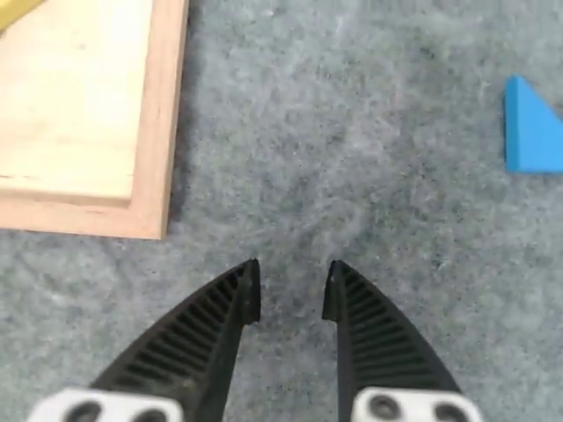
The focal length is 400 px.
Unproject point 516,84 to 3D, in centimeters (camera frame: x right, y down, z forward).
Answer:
(8.7, -4.4, 14.6)

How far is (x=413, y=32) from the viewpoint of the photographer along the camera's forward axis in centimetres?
14.9

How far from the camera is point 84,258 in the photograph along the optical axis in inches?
5.26

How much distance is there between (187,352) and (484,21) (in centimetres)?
15.6

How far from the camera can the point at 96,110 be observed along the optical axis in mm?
134

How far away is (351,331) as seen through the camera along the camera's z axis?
3.84 inches

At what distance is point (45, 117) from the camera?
0.132m

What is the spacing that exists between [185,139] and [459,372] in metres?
0.129

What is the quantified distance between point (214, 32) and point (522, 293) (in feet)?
0.484

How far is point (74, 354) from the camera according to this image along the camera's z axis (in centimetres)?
13.1

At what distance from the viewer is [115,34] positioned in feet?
0.444

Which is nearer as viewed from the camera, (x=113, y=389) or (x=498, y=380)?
(x=113, y=389)

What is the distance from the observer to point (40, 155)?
0.132 meters

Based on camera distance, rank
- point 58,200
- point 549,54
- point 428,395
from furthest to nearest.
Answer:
point 549,54 → point 58,200 → point 428,395

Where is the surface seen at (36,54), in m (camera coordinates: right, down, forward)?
(-0.080, -0.050, 0.133)

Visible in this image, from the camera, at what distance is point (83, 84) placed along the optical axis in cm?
13.4

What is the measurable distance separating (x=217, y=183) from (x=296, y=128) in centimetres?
3.4

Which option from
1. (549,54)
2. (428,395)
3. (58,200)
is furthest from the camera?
(549,54)

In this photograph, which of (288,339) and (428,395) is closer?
(428,395)

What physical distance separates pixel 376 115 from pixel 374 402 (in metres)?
0.101

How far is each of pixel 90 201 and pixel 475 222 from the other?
0.136 metres

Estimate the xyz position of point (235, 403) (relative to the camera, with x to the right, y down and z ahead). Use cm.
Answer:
(-1.4, 6.7, 13.5)
